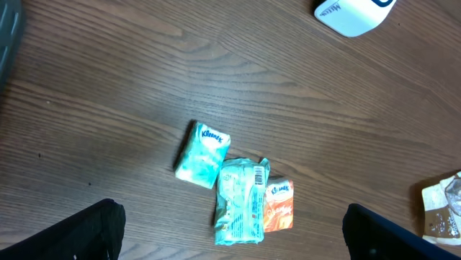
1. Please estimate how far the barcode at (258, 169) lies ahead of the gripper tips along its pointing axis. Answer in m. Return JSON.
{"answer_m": 0.20}
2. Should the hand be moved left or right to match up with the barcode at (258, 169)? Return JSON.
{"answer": "right"}
